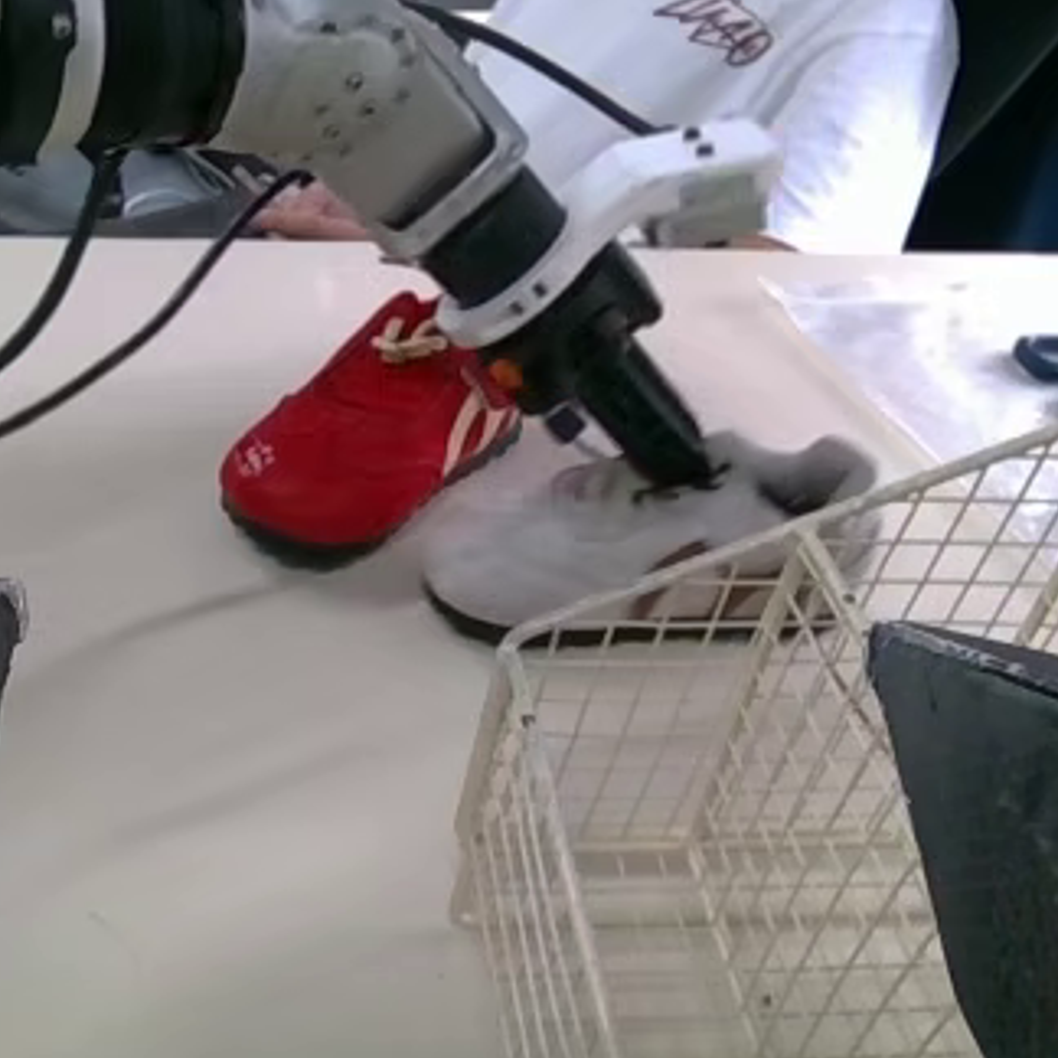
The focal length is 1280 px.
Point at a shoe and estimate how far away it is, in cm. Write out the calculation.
Location: (400, 416)
Edges: (310, 383), (413, 514)
Size in pixels = √((413 - 310)² + (514 - 383)²) = 167 px
Physical size ≈ 6.4 cm
Distance = focal length · physical size / size in pixels = 1280 · 6.4 / 167 = 49.1 cm
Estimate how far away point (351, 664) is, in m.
0.425
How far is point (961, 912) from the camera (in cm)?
8.7
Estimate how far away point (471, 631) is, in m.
0.442
